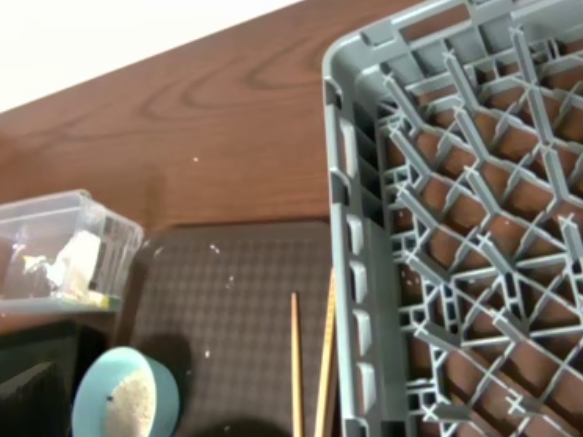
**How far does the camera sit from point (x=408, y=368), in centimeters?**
41.3 cm

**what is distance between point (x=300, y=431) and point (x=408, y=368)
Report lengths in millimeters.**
116 mm

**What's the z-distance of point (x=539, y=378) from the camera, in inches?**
14.1 in

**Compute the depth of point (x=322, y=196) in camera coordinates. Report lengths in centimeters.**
53.6 cm

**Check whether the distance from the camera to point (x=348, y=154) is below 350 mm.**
no

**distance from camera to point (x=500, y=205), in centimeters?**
41.1 cm

